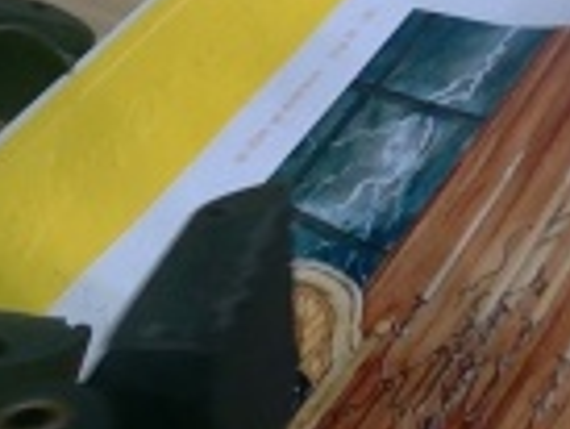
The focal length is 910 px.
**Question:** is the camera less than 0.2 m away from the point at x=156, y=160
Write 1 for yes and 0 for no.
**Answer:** 1

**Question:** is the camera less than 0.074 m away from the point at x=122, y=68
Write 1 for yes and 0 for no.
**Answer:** 0

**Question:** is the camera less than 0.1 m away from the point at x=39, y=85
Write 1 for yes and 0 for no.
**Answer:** 0

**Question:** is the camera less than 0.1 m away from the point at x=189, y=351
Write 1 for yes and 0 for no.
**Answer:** 1

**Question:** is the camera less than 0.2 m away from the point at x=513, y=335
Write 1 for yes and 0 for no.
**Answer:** 1

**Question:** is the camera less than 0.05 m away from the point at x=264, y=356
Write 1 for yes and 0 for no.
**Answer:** 0

